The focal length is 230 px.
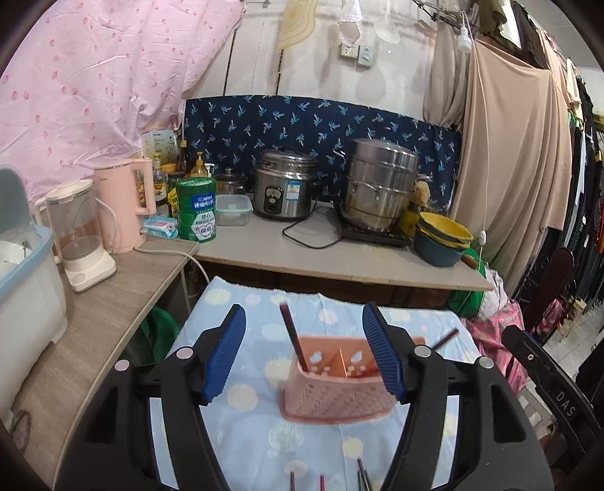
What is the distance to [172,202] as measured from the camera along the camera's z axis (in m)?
0.82

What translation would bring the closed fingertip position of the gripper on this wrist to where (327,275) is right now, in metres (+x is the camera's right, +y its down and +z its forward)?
(0.067, 0.048, 0.505)

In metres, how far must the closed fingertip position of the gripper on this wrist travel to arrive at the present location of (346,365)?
0.23

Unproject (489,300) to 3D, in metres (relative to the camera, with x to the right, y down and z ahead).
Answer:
(0.827, 0.245, 0.764)

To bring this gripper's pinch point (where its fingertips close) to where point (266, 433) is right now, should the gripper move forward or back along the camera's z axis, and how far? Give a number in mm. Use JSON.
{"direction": "forward", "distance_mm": 119}

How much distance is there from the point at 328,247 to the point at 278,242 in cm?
16.9

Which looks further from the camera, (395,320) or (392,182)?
(392,182)

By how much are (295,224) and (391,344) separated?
828mm

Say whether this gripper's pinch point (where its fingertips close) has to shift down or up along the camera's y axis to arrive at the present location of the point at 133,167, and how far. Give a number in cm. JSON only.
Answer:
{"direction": "up", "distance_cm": 23.2}

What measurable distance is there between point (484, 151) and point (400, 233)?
66.8 centimetres

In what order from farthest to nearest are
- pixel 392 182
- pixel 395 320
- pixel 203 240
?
1. pixel 392 182
2. pixel 203 240
3. pixel 395 320

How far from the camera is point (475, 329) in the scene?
2.462 feet

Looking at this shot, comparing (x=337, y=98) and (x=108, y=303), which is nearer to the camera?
(x=108, y=303)

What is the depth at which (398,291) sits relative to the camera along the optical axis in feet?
2.69

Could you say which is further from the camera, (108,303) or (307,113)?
(307,113)

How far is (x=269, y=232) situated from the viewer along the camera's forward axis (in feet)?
2.64

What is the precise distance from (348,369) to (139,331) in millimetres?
566

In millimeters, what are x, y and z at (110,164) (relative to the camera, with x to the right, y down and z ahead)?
(-482, -204, 408)

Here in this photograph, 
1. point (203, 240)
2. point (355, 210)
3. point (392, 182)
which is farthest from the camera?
point (355, 210)

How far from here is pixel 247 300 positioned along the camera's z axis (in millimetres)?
504

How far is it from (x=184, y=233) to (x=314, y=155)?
2.329ft

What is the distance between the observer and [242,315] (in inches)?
4.57

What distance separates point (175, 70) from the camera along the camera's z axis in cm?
67.4

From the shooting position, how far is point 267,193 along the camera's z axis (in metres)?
0.85

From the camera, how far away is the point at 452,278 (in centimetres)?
69.8

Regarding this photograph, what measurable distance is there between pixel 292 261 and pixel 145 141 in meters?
0.84

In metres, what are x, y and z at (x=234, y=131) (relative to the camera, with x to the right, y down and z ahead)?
(-0.335, -0.558, 1.012)
